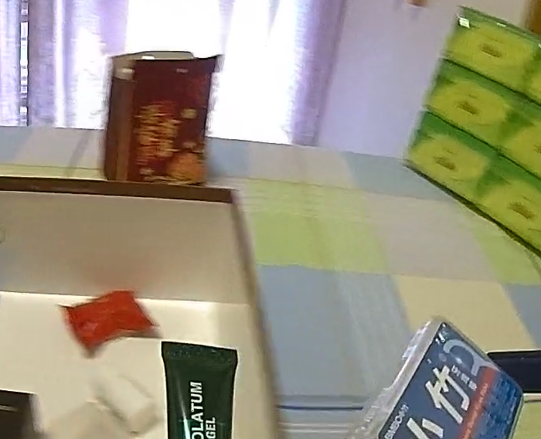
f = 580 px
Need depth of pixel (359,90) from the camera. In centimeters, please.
138.1
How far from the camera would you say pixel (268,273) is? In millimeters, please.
593
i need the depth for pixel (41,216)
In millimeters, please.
444
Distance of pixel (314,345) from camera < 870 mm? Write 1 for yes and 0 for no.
1
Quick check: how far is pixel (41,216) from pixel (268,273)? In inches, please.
9.6
